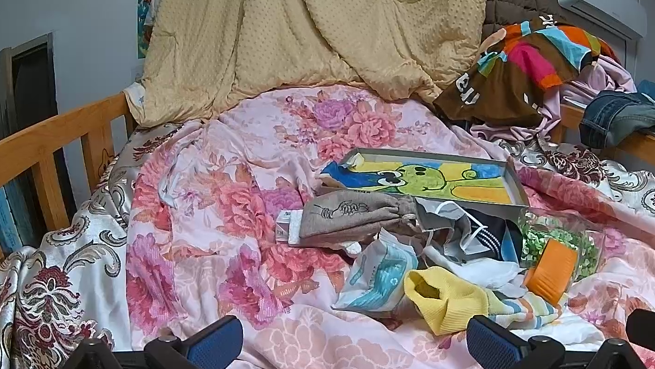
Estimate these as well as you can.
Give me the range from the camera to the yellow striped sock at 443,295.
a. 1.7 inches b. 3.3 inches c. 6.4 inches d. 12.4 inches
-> d.
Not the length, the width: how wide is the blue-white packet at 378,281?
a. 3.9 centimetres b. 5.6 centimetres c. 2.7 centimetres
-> b.
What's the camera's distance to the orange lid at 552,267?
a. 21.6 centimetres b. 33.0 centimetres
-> b.
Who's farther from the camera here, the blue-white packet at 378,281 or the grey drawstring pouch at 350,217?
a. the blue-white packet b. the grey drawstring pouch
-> b.
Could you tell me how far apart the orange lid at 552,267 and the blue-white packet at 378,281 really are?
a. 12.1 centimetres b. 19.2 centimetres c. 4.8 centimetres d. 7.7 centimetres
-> b.
